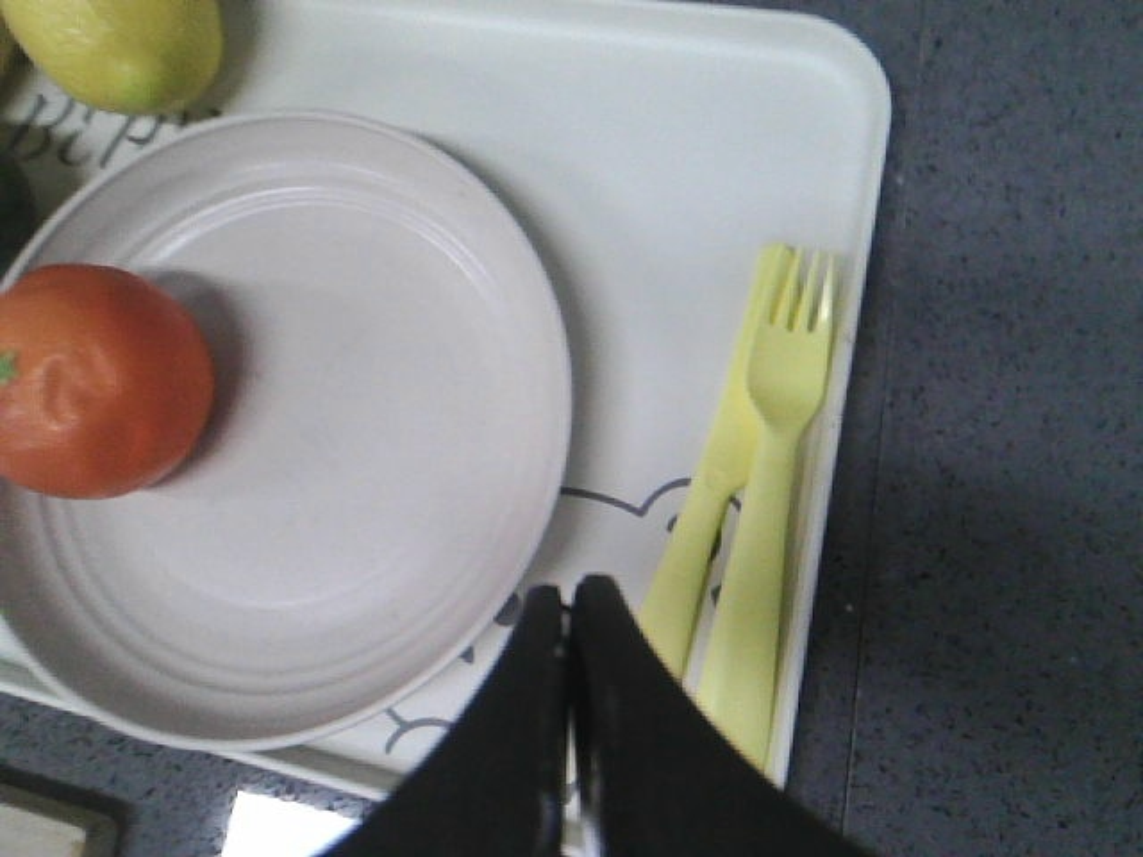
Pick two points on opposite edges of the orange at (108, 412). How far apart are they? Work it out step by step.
True size ≈ 6.8 cm
Edges: (108, 266), (108, 497)
Size in pixels = 497 - 266 = 231 px
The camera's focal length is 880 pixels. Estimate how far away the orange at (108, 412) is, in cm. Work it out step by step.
Depth = focal length * true size / size in pixels = 880 * 6.8 / 231 = 25.9 cm
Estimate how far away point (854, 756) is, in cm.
24.9
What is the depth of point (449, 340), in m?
0.294
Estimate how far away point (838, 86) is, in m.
0.290
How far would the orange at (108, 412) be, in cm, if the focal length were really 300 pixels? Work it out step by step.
Depth = focal length * true size / size in pixels = 300 * 6.8 / 231 = 8.8 cm
